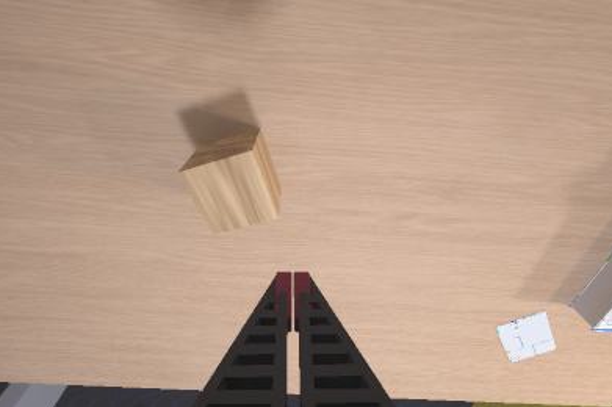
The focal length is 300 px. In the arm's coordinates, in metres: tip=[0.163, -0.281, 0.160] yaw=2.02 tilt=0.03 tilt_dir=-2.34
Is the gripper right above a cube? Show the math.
Cube: at (234, 182)
Spot straight below the gripper: (294, 149)
Gap right in the picture ≈ -0.039 m
Gap up in the picture ≈ -0.005 m
Picture right, in the arm's axes = (cos(yaw), sin(yaw)) = (cos(2.02), sin(2.02)) = (-0.434, 0.901)
Picture up, in the arm's axes = (-sin(yaw), cos(yaw)) = (-0.901, -0.434)
Move = gap right × picture right + gap up × picture up = -0.039 × (-0.434, 0.901) + (-0.005) × (-0.901, -0.434) = (0.021, -0.033) m
New position = tip + move = (0.163, -0.281) + (0.021, -0.033) = (0.184, -0.314) m
Distance to move = √(0.021² + (-0.033)²) = 0.039 m
Lined up (within 0.02 m)? 0.039 ≥ 0.02, so no
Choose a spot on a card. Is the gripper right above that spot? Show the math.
Card: at (526, 337)
Spot straight below the gripper: (294, 149)
Gap right in the picture ≈ 0.285 m
Gap up in the picture ≈ -0.231 m
Picture right, in the arm's axes = (cos(yaw), sin(yaw)) = (cos(2.02), sin(2.02)) = (-0.434, 0.901)
Picture up, in the arm's axes = (-sin(yaw), cos(yaw)) = (-0.901, -0.434)
Move = gap right × picture right + gap up × picture up = 0.285 × (-0.434, 0.901) + (-0.231) × (-0.901, -0.434) = (0.084, 0.357) m
New position = tip + move = (0.163, -0.281) + (0.084, 0.357) = (0.247, 0.076) m
Distance to move = √(0.084² + 0.357²) = 0.367 m
Lined up (within 0.02 m)? 0.367 ≥ 0.02, so no
